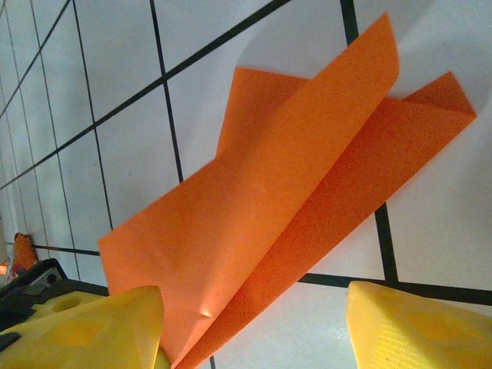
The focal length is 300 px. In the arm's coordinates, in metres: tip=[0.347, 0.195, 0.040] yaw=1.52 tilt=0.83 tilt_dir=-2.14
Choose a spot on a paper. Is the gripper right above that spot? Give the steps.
Paper: pixel (315, 151)
Spot straight below the gripper: (300, 275)
Offset right in the picture ≈ 0.011 m
Offset up in the picture ≈ 0.046 m
Picture right, in the arm's axes = (cos(yaw), sin(yaw)) = (cos(1.52), sin(1.52)) = (0.051, 0.999)
Picture up, in the arm's axes = (-sin(yaw), cos(yaw)) = (-0.999, 0.051)
Move = offset right * picture right + offset up * picture up = 0.011 * (0.051, 0.999) + 0.046 * (-0.999, 0.051) = (-0.045, 0.013) m
New position = tip + move = (0.347, 0.195) + (-0.045, 0.013) = (0.302, 0.208) m
Length of the move = sqrt((-0.045)^2 + 0.013^2) = 0.047 m
Lined up (within 0.02 m)? 0.047 >= 0.02, so no
